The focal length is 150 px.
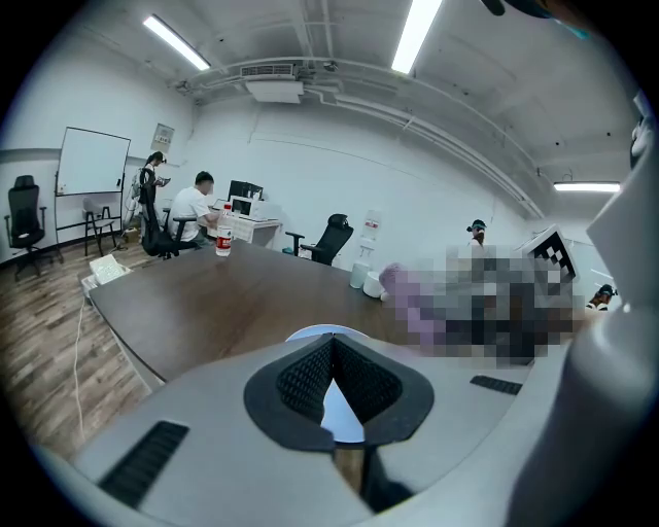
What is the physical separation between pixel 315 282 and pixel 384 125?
336.4cm

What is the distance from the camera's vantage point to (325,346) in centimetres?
9.3

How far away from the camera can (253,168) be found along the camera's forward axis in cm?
264.5

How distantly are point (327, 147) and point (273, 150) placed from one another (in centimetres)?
106.0

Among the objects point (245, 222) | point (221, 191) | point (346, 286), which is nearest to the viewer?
point (346, 286)

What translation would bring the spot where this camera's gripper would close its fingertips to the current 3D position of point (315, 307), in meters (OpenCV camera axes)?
(-0.054, 0.099, 0.382)

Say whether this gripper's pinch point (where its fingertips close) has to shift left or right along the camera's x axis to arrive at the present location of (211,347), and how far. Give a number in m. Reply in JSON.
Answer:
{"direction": "left", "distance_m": 0.241}

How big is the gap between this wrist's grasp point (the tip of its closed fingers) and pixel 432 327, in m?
0.12

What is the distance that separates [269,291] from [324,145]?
3004 mm

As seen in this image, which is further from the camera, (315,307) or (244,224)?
(244,224)

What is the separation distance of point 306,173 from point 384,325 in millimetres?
2873

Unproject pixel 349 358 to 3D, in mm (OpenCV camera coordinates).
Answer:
(12, 59, 84)

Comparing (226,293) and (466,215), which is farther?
(466,215)

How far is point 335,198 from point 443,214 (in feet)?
7.02

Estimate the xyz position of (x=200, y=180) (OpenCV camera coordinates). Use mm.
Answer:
(-1564, -966, 1441)

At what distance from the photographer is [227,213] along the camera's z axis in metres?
0.60

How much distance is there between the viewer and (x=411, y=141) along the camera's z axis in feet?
7.81

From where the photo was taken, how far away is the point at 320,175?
2.62 meters

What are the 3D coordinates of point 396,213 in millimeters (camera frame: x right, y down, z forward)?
(1221, -852, 2649)

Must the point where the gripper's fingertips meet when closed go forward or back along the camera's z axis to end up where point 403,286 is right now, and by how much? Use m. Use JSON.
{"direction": "forward", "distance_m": 0.074}

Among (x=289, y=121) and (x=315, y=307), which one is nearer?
(x=315, y=307)

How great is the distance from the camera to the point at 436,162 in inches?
95.66

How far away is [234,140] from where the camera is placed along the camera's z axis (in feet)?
8.27

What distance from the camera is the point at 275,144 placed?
8.317ft

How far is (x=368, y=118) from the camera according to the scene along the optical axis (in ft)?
7.66

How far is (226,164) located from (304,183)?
1.84 meters

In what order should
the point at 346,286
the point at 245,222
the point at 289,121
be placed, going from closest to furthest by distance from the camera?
1. the point at 346,286
2. the point at 245,222
3. the point at 289,121
